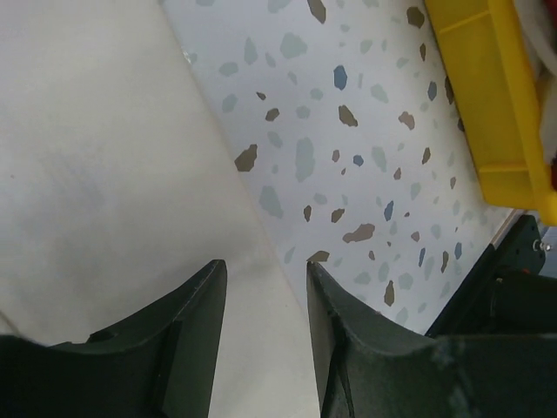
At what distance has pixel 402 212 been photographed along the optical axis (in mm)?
268

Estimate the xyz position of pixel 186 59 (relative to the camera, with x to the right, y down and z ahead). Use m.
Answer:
(-0.050, -0.077, 0.172)

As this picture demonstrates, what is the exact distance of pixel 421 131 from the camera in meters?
0.274

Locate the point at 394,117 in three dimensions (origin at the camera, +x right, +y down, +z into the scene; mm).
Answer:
(84, -72, 256)

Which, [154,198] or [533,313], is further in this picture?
[533,313]

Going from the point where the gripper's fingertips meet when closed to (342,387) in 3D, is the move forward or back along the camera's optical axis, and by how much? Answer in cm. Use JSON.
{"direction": "back", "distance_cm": 8.2}

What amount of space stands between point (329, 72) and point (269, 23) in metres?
0.049

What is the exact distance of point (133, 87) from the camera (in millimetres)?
159

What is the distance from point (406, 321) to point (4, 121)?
0.287 meters

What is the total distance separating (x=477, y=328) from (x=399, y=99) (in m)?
0.220

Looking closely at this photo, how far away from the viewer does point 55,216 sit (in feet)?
0.478

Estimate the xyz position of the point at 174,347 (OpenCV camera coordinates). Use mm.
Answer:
(-24, 30, 74)

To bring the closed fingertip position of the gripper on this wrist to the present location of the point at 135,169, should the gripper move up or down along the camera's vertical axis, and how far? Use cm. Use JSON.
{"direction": "up", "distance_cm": 4.5}

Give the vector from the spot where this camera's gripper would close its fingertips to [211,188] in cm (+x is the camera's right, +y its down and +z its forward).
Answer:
(-3.1, -3.7, 3.5)

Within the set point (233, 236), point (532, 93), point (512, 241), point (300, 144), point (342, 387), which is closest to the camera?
point (342, 387)

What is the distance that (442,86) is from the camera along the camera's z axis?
0.935 feet

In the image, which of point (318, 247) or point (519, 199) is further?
point (519, 199)

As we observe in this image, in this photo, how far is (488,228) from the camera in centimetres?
34.1

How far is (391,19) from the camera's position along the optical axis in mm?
248

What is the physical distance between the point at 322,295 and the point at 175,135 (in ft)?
0.379

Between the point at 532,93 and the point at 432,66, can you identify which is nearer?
the point at 532,93

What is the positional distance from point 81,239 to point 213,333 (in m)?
0.080

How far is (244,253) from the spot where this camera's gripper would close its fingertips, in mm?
50

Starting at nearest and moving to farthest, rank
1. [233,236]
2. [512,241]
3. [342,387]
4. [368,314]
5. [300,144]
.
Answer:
[342,387] → [368,314] → [233,236] → [300,144] → [512,241]

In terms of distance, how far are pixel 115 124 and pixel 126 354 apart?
0.435 ft

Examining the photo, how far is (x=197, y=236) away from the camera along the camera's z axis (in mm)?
180

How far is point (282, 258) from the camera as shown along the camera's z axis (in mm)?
210
